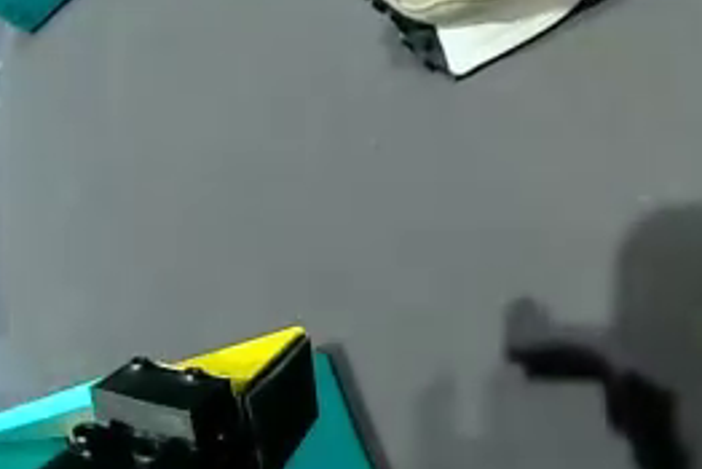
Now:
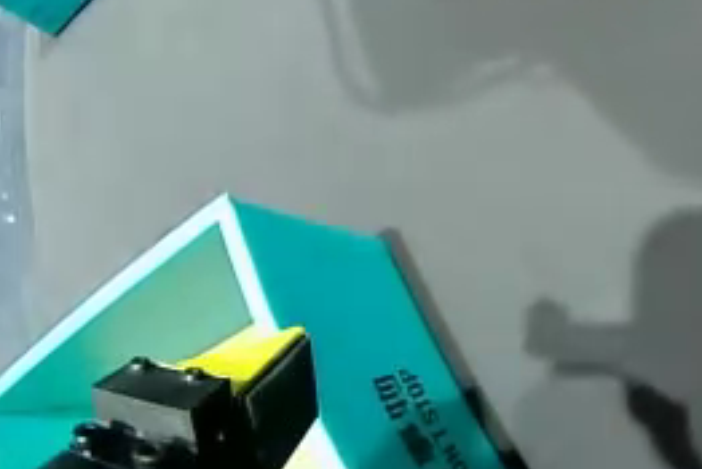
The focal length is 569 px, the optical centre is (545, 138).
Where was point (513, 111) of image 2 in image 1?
[479, 242]
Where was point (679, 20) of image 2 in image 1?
[684, 162]
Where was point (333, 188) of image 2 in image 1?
[281, 286]
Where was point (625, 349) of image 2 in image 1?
out of view
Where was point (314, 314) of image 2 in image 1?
out of view
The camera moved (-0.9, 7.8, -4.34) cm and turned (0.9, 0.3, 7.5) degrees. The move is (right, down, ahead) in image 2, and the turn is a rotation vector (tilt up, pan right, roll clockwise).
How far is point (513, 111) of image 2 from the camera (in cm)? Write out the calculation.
Same point in image 1: (479, 242)
Lens distortion: small
Corrected for the turn = (479, 242) rotated by (-0.9, -0.3, -7.5) degrees = (491, 259)
Disparity in y = 259 - 111 = 148 px
Pixels from centre = 259 - 138 = 121 px
Depth = (focal length * move down - pixels from centre * move ahead) / disparity = (569 * 7.8 - 121 * (-4.34)) / 148 = (4438.2 - (-525.14)) / 148 = 4963.34 / 148 = 33.5 cm
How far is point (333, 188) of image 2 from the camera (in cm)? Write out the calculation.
Same point in image 1: (281, 286)
Lens distortion: too large to triangulate
Depth ≈ 33.7 cm
